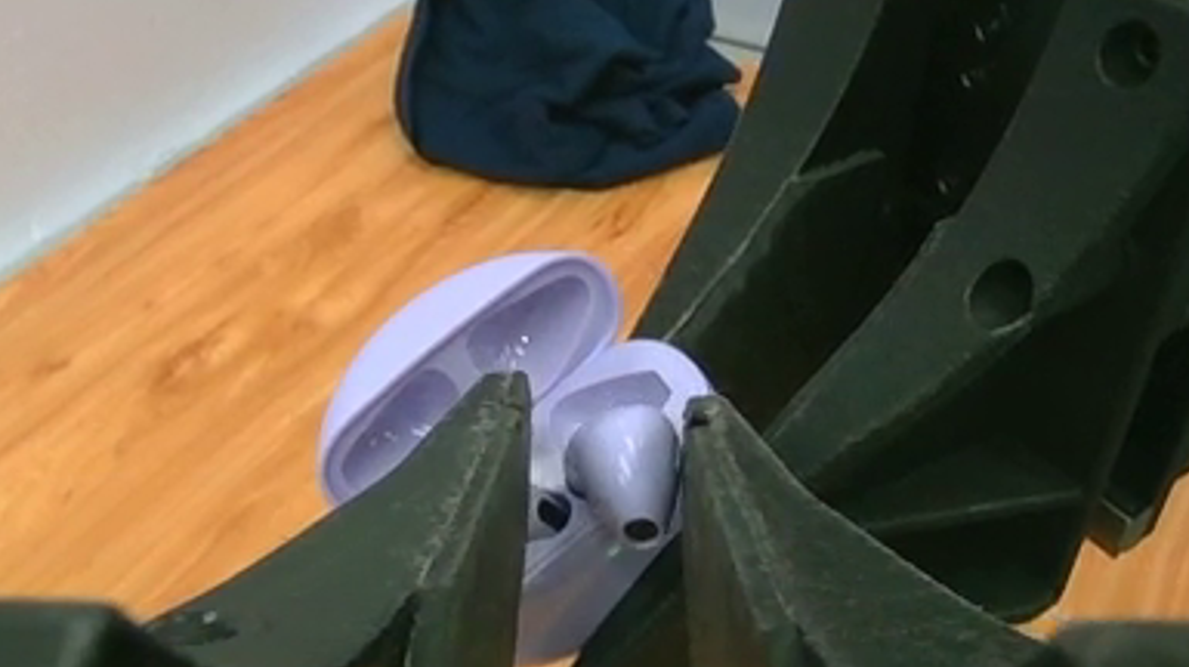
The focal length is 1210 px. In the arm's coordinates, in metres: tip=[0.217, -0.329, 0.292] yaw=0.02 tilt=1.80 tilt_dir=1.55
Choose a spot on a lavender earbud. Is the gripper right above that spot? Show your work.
Lavender earbud: at (625, 458)
Going straight down, the gripper lands at: (623, 540)
Offset right in the image ≈ 0.003 m
Offset up in the image ≈ -0.006 m, after correcting for the viewing angle (in raw pixels, the point is above the landing spot)
Image right, in the arm's axes = (cos(yaw), sin(yaw)) = (cos(0.02), sin(0.02)) = (1.000, 0.020)
Image up, in the arm's axes = (-sin(yaw), cos(yaw)) = (-0.020, 1.000)
Move = offset right · image right + offset up · image up = 0.003 · (1.000, 0.020) + (-0.006) · (-0.020, 1.000) = (0.003, -0.006) m
Goal = tip + move = (0.217, -0.329) + (0.003, -0.006) = (0.220, -0.335) m
Distance to move = √(0.003² + (-0.006)²) = 0.007 m
Lined up (within 0.02 m)? 0.007 < 0.02, so yes
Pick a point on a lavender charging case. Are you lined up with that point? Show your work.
Lavender charging case: at (535, 313)
Going straight down, the gripper lands at: (623, 540)
Offset right in the image ≈ -0.009 m
Offset up in the image ≈ 0.016 m
Image right, in the arm's axes = (cos(yaw), sin(yaw)) = (cos(0.02), sin(0.02)) = (1.000, 0.020)
Image up, in the arm's axes = (-sin(yaw), cos(yaw)) = (-0.020, 1.000)
Move = offset right · image right + offset up · image up = -0.009 · (1.000, 0.020) + 0.016 · (-0.020, 1.000) = (-0.009, 0.016) m
Goal = tip + move = (0.217, -0.329) + (-0.009, 0.016) = (0.208, -0.313) m
Distance to move = √((-0.009)² + 0.016²) = 0.018 m
Lined up (within 0.02 m)? 0.018 < 0.02, so yes
